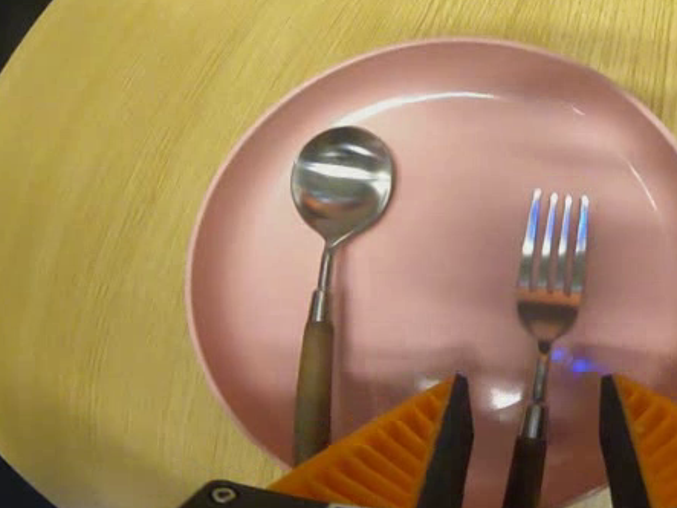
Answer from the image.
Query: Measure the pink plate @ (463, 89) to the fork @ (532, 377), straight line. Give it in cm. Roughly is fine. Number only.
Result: 14
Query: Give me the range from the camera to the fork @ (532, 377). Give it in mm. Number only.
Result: 177
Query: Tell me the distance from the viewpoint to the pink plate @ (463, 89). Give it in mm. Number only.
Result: 204
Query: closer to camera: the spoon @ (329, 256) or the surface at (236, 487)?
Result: surface at (236, 487)
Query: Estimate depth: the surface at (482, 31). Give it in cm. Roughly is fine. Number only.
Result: 23
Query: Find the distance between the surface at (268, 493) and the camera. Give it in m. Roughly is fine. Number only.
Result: 0.09
